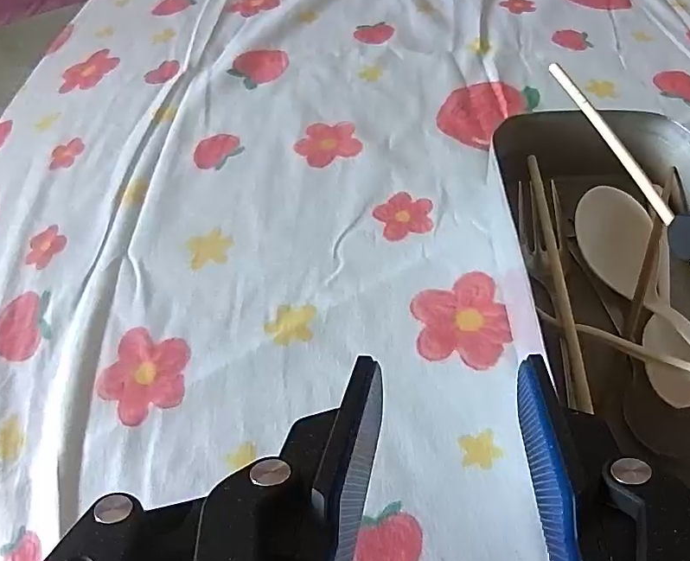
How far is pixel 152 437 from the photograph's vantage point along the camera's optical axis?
0.25 meters

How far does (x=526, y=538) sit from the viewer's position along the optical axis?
20.0cm

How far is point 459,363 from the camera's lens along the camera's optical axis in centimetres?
25.0

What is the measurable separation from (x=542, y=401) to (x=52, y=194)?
0.38 m

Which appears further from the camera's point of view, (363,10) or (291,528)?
(363,10)

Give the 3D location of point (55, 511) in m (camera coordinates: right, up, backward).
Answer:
(-0.155, -0.119, -0.228)

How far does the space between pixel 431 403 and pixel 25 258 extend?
0.29 metres

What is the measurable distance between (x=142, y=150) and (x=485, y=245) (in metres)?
0.25

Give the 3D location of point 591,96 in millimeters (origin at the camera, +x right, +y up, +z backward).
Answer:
(180, 137, -347)

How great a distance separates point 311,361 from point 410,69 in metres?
0.24

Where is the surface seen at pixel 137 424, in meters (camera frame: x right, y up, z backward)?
(-0.109, -0.074, -0.252)

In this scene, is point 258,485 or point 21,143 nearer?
point 258,485

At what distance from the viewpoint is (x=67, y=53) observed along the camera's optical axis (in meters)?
0.48

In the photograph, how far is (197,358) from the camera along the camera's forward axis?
26.9 centimetres

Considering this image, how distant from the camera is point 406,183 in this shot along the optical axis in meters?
0.32

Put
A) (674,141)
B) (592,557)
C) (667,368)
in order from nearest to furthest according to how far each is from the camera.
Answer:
(592,557) → (667,368) → (674,141)

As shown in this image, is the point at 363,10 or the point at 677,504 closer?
the point at 677,504

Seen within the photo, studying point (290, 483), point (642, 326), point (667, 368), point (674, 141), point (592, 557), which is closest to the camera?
point (592, 557)

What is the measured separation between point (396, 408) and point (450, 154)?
169 millimetres

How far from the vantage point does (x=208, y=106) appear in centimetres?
38.5

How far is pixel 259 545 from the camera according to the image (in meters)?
0.07

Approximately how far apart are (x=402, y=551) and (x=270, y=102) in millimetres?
311

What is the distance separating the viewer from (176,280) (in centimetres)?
29.8
